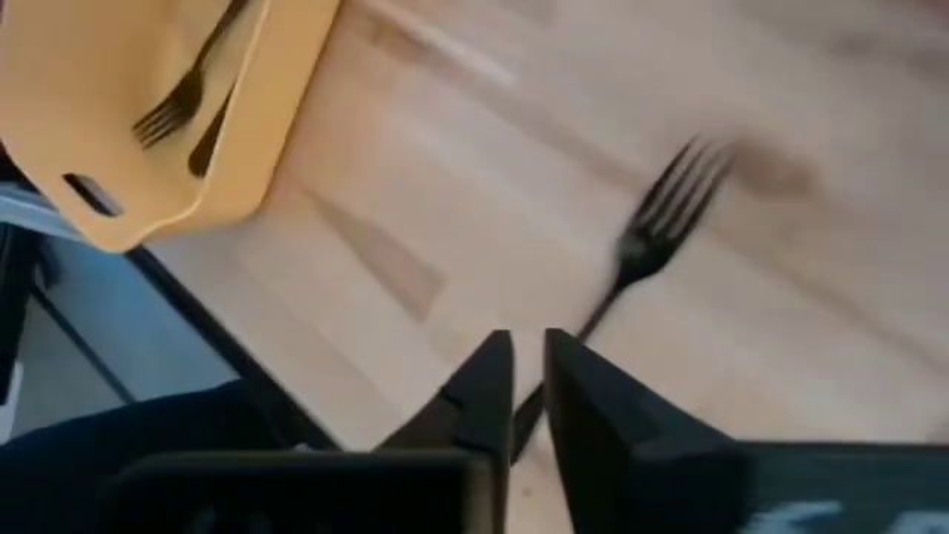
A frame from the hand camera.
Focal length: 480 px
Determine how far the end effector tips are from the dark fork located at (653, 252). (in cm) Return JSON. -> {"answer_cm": 12}
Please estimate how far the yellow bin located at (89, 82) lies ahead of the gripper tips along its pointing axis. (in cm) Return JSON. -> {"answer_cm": 21}
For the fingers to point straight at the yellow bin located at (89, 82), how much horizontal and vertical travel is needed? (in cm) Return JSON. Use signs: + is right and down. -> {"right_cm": -25, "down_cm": -6}
